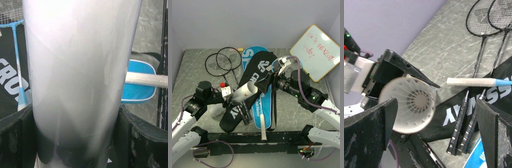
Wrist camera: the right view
How much do the fingers need to go left or right to get in line with the light-blue racket at (501, 83)?
A) 172 millimeters right
B) 172 millimeters left

A)

Should the end effector go left or right so it's aligned with the white feather shuttlecock at (415, 101)?
A) right
B) left

B)

How far forward, along the gripper's axis, is the white feather shuttlecock at (415, 101) from the tips of the jaws?
A) 36 millimeters
B) 21 millimeters

B)

Tell me how much farther the gripper must advance to line up with the light-blue racket at (501, 83).
A) 393 millimeters
B) 195 millimeters

B)

